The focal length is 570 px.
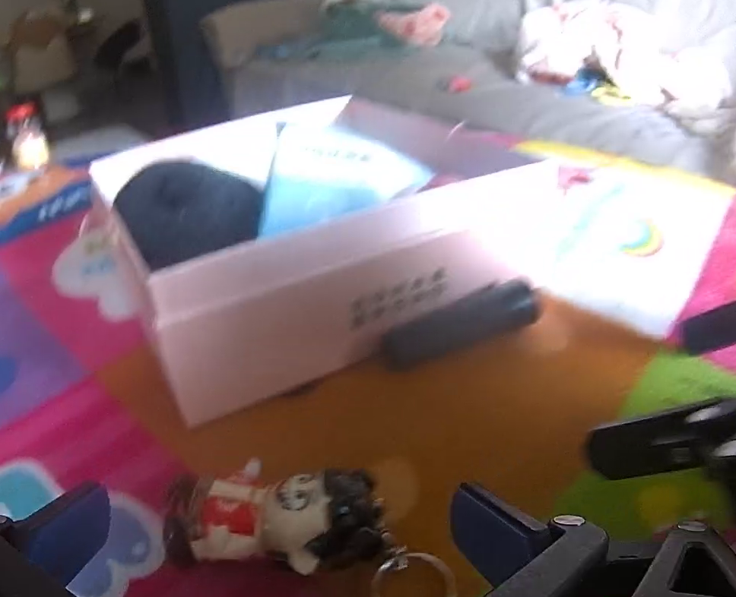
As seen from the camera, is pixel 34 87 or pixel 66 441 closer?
pixel 66 441

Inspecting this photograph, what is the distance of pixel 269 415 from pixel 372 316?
0.194 ft

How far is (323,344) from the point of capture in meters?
0.23

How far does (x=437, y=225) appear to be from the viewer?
23.9cm

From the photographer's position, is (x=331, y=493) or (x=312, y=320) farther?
(x=312, y=320)

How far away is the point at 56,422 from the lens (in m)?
0.22

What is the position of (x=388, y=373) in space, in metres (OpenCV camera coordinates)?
(0.009, 0.032, 0.242)

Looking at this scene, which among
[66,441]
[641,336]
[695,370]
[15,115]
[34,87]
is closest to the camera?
[66,441]

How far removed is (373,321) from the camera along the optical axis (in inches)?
9.47

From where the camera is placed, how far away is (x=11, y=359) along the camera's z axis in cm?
25.9

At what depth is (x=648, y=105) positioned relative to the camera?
0.95 meters

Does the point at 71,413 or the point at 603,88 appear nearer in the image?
the point at 71,413

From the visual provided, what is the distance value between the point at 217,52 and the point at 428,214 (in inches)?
77.44

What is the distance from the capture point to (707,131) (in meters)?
0.78

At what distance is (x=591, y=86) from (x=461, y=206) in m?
1.01

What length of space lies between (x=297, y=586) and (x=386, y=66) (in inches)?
54.81

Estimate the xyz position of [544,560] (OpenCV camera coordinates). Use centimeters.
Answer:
(3.0, 4.1, 8.2)

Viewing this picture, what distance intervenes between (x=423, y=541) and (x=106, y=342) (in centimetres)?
19.5

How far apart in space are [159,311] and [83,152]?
113.3cm

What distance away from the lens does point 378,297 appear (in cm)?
23.6

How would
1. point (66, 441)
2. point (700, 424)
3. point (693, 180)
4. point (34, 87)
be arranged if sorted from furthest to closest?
point (34, 87)
point (693, 180)
point (66, 441)
point (700, 424)

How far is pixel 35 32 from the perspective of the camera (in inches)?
116.76

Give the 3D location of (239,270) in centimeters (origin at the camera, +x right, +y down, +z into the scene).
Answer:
(-4.6, -1.0, 19.9)
